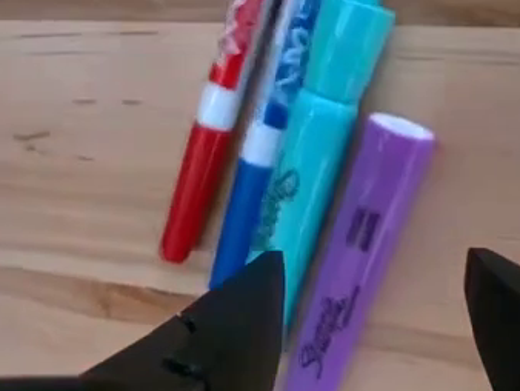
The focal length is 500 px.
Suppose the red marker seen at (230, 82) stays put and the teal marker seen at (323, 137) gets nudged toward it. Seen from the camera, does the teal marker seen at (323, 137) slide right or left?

left

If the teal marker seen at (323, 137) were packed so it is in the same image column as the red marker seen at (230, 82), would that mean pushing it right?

no

